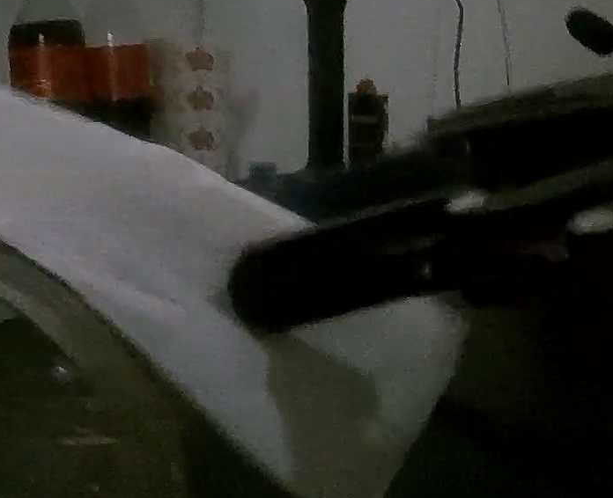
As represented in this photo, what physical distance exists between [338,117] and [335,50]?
0.080 metres

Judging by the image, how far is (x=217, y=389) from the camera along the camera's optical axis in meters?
0.131

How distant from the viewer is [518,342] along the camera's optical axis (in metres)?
0.334

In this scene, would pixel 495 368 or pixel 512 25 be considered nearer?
pixel 495 368

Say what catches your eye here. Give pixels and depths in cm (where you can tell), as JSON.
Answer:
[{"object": "white tissue", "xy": [75, 215]}, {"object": "microphone", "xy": [595, 32], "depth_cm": 43.2}]

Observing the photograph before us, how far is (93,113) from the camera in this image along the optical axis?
50.5cm

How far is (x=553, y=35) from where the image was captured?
135.8 cm

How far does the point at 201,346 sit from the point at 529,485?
0.445 ft

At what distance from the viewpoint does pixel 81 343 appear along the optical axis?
0.400 feet

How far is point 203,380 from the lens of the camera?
0.429 ft

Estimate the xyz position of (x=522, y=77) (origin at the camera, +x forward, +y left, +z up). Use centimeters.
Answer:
(129.9, -45.4, 36.4)

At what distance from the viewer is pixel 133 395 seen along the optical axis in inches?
4.80

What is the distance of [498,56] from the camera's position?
1.249 m

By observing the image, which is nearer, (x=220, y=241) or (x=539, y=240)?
(x=539, y=240)

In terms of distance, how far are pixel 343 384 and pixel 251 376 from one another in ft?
0.066

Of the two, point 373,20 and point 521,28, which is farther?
point 521,28

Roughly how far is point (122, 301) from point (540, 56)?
4.574 feet

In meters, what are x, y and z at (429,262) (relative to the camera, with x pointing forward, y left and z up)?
(0.127, -0.024, -0.002)
